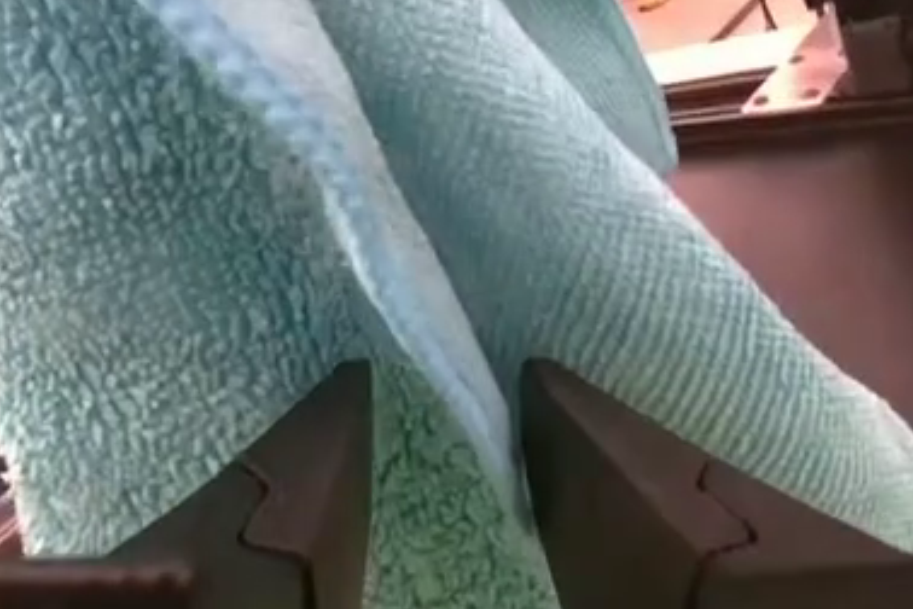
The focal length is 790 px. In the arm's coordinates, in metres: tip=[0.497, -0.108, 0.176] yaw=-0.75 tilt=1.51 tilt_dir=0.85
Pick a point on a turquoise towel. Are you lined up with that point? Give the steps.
Turquoise towel: at (245, 230)
Where the gripper would land if lowered straight down: (450, 401)
Offset right in the picture ≈ -0.016 m
Offset up in the picture ≈ 0.007 m
Picture right, in the arm's axes = (cos(yaw), sin(yaw)) = (cos(-0.75), sin(-0.75)) = (0.732, -0.682)
Picture up, in the arm's axes = (-sin(yaw), cos(yaw)) = (0.682, 0.732)
Move = offset right * picture right + offset up * picture up = -0.016 * (0.732, -0.682) + 0.007 * (0.682, 0.732) = (-0.007, 0.016) m
Target = tip + move = (0.497, -0.108) + (-0.007, 0.016) = (0.490, -0.092) m
Distance to move = sqrt((-0.007)^2 + 0.016^2) = 0.017 m
Lined up (within 0.02 m)? 0.017 < 0.02, so yes
